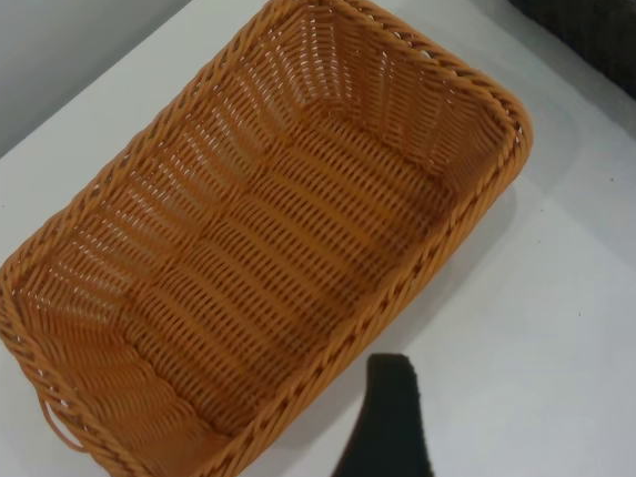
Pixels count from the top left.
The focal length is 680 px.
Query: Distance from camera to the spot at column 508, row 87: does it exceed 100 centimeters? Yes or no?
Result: no
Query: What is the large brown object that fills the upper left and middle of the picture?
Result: An empty woven basket
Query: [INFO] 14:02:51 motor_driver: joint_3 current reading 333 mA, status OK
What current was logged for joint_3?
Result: 333 mA
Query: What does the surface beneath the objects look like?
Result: It is a plain, smooth white surface.
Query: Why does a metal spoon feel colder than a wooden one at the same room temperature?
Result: Metal conducts heat away from your hand faster than wood does.
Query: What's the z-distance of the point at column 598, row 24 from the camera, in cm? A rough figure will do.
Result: 47 centimeters
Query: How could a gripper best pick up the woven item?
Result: Pinch its braided rim
